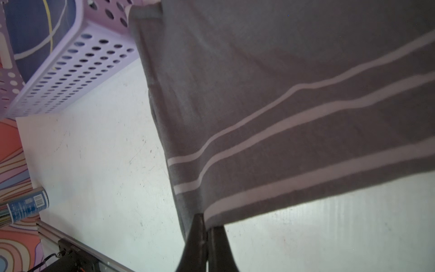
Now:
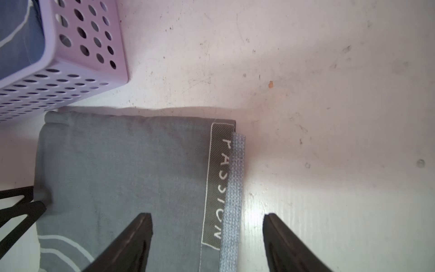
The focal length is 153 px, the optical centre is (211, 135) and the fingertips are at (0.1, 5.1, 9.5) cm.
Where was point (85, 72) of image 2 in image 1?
[113, 36]
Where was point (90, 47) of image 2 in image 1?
[114, 11]
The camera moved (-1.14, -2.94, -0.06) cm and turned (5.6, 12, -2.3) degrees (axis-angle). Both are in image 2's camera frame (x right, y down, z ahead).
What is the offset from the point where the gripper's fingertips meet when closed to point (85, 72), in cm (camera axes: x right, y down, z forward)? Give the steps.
Same point in image 1: (113, 36)
Lens distortion: small
Corrected for the turn = (113, 36) rotated by (-5.6, -12, 2.3) degrees = (73, 37)
Disparity in y = 37 − 72 = -35 px
Pixels from centre = 37 − 135 = -98 px
Depth = (focal length × move down − pixels from centre × move ahead) ÷ disparity = (153 × (-2.94) − (-98) × (-0.06)) ÷ (-35) = (-449.82 − 5.88) ÷ (-35) = -455.7 ÷ (-35) = 13.0 cm
Right of the camera ≈ -10.7 cm
Down from the camera ≈ -5.1 cm
Offset = (right, down, depth) − fingertips = (-10.7, -5.1, 13.0) − (0.1, 5.1, 9.5) = (-10.8, -10.2, 3.5) cm
Would closing now pinch that exact spot? no
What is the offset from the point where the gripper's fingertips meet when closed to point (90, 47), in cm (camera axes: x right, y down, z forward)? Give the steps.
Same point in image 1: (114, 11)
Lens distortion: small
Corrected for the turn = (114, 11) rotated by (-5.6, -12, 2.3) degrees = (78, 12)
Disparity in y = 12 − 47 = -35 px
Pixels from centre = 12 − 135 = -123 px
Depth = (focal length × move down − pixels from centre × move ahead) ÷ disparity = (153 × (-2.94) − (-123) × (-0.06)) ÷ (-35) = (-449.82 − 7.38) ÷ (-35) = -457.2 ÷ (-35) = 13.1 cm
Right of the camera ≈ -10.4 cm
Down from the camera ≈ -7.1 cm
Offset = (right, down, depth) − fingertips = (-10.4, -7.1, 13.1) − (0.1, 5.1, 9.5) = (-10.5, -12.2, 3.6) cm
Would closing now pinch that exact spot? no
